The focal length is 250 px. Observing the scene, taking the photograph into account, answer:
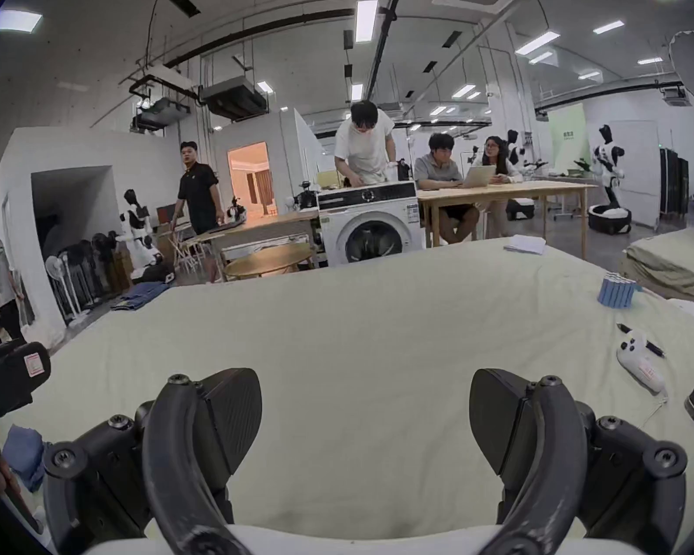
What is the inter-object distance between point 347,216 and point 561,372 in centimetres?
127.0

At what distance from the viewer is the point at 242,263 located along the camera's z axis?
6.141 feet

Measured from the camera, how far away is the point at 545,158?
13.542ft

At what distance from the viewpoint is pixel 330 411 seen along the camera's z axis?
336mm

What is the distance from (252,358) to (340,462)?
1.001ft

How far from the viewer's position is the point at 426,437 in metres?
0.265

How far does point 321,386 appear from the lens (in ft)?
1.275

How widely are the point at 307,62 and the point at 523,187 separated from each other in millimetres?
7768

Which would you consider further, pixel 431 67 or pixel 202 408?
pixel 431 67

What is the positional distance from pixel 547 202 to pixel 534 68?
6.200m

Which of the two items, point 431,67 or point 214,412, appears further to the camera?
point 431,67

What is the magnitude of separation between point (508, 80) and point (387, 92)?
14.151 ft

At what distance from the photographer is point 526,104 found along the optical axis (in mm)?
4139

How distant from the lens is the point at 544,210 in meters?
1.989

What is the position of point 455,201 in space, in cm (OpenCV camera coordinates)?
(66.6, -46.2, 137.3)

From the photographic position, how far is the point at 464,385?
328 mm

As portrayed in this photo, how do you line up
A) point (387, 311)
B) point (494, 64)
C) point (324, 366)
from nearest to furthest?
point (324, 366), point (387, 311), point (494, 64)

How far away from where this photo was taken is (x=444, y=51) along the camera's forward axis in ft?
17.375

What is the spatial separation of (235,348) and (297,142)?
621.4 cm

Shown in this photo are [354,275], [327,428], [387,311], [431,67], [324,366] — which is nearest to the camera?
[327,428]

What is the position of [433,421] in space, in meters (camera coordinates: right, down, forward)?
(0.112, 0.196, 0.285)

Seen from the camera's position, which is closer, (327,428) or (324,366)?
(327,428)

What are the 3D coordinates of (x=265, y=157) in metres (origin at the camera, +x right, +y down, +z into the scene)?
(-2.228, -3.149, 5.909)
